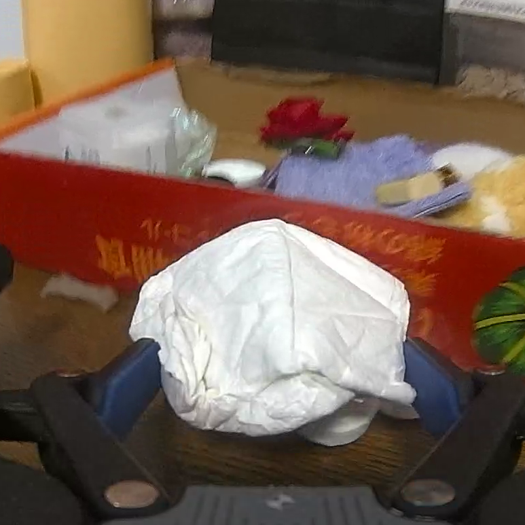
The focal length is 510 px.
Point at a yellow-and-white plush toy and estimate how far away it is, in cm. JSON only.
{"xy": [523, 195], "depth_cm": 22.7}
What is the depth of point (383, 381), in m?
0.120
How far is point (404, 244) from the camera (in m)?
0.176
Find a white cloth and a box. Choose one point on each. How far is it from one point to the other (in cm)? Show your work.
White cloth: at (270, 324), depth ~ 12.2 cm
Box: at (89, 223), depth ~ 22.3 cm
Difference across the image ~ 9.0 cm
Depth difference = 22.3 - 12.2 = 10.1 cm
Total distance = sqrt(difference across the image**2 + depth difference**2) = sqrt(9.0**2 + 10.1**2) = 13.5 cm
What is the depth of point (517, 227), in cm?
21.7
